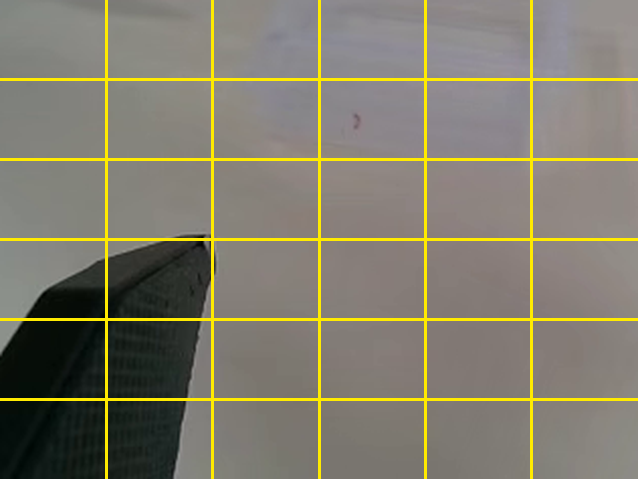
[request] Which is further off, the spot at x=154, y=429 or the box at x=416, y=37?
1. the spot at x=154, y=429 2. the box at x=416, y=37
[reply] 2
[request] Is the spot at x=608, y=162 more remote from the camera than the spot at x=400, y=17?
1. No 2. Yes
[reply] 1
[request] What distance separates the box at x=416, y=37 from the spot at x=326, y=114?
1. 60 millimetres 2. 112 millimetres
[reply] 1
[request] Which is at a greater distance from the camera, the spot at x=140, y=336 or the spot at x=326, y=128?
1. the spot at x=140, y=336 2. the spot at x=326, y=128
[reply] 2
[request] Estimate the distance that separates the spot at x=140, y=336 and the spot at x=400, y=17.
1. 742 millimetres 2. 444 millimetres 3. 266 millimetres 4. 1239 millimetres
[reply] 3
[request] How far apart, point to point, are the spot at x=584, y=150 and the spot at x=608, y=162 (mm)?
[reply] 10 millimetres
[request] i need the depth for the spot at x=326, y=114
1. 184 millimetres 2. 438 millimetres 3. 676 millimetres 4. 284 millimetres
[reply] 4
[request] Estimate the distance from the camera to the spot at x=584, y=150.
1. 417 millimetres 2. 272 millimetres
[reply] 2
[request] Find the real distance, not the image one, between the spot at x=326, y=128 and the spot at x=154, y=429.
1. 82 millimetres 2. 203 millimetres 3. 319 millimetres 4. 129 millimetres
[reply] 2
